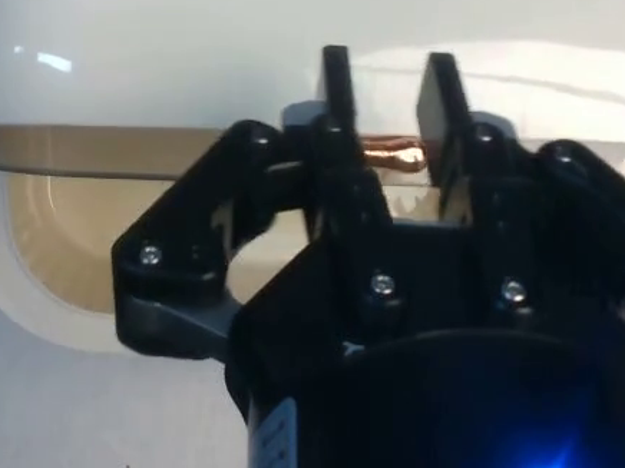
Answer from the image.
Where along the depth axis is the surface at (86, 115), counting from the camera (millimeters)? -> 297 mm
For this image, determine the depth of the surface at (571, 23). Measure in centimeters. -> 32 cm
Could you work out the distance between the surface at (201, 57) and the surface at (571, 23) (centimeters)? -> 13 cm
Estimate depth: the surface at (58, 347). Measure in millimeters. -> 579 mm
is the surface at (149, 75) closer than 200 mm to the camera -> Nope
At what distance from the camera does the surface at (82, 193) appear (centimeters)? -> 57 cm
